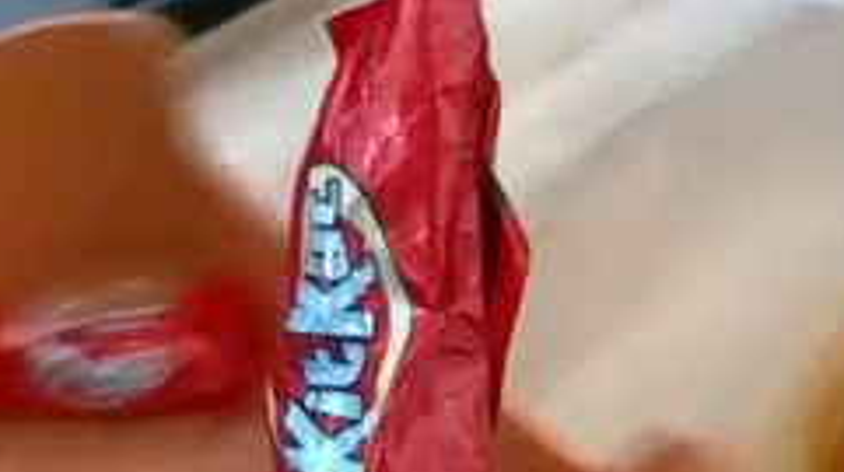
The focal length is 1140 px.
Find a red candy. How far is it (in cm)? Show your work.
Pixel: (404, 274)
Opposite edges: (273, 401), (492, 422)
Size in the image = √((492 − 273)² + (422 − 401)²) = 220 px
Physical size ≈ 2.0 cm
Distance = focal length × physical size ÷ size in the image = 1140 × 2.0 ÷ 220 = 10.4 cm
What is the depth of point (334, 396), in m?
0.10
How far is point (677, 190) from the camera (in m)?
0.33
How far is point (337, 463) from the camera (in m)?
0.09
